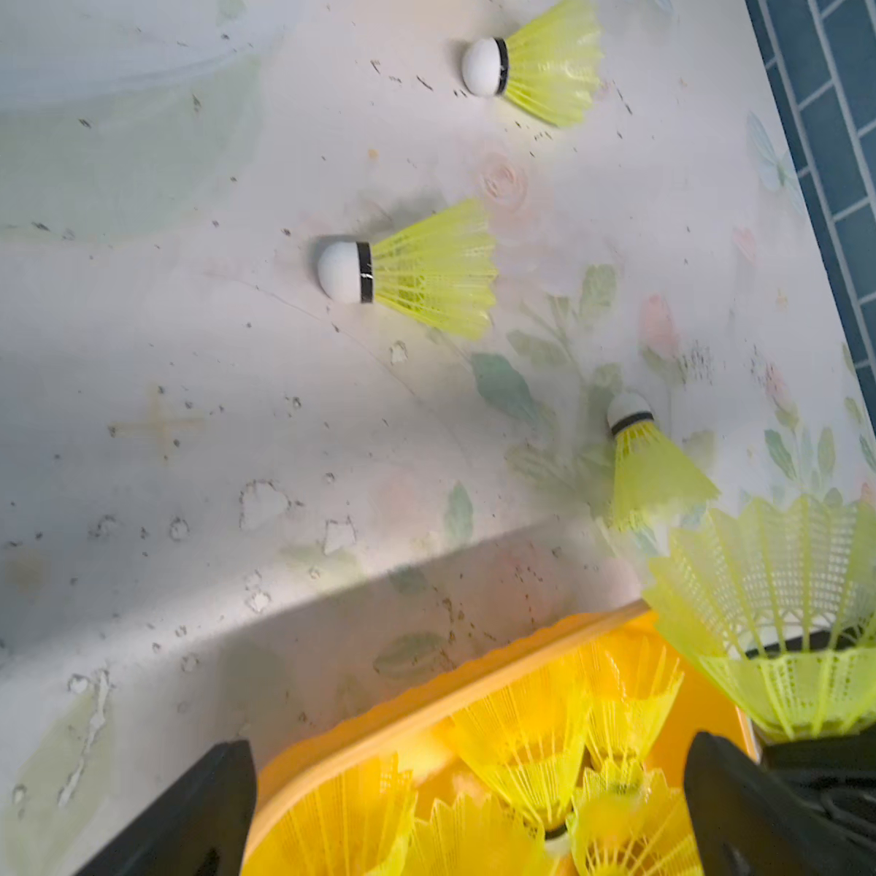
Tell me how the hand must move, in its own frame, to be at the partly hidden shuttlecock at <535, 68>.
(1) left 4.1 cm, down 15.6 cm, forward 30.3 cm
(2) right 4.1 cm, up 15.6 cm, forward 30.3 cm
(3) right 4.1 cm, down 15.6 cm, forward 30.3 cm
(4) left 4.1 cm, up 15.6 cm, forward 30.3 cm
2

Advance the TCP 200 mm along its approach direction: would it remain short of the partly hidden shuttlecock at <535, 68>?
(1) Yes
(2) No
1

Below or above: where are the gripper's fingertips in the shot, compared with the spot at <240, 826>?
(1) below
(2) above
2

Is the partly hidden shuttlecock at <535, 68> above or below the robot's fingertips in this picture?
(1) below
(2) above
2

